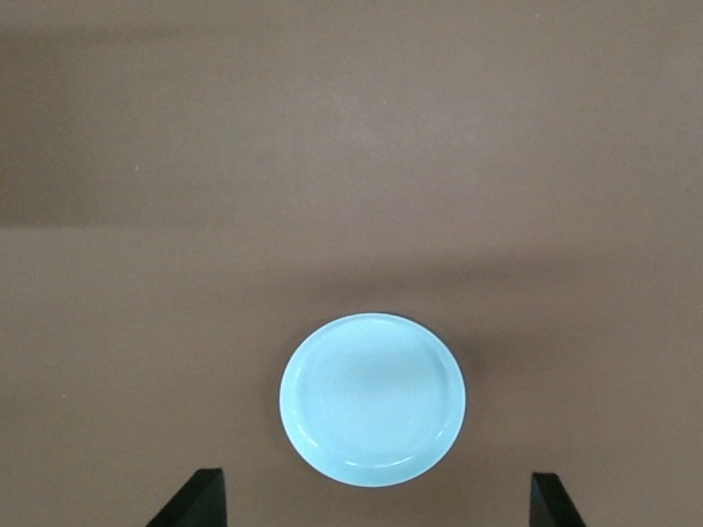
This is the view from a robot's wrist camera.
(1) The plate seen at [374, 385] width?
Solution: Around 18.3 centimeters.
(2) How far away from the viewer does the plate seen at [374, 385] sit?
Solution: Around 52.5 centimeters.
